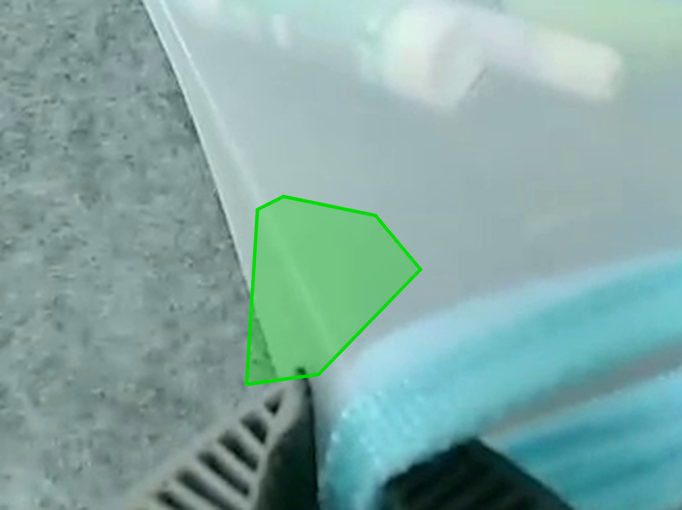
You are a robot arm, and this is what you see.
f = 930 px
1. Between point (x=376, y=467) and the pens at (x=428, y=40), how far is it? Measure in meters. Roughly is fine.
0.14
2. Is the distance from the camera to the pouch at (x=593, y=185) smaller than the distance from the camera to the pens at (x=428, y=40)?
Yep
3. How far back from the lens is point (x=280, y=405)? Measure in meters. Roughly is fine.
0.12
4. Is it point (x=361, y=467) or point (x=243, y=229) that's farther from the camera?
point (x=243, y=229)
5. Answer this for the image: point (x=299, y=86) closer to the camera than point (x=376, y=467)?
Nope
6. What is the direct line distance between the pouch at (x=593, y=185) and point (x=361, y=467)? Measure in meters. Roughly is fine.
0.10
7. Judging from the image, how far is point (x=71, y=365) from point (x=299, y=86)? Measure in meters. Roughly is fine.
0.08
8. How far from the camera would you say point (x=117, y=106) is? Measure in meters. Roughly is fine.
0.22
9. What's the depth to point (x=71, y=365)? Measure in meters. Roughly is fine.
0.19
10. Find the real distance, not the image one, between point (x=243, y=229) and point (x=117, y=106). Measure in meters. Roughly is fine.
0.05
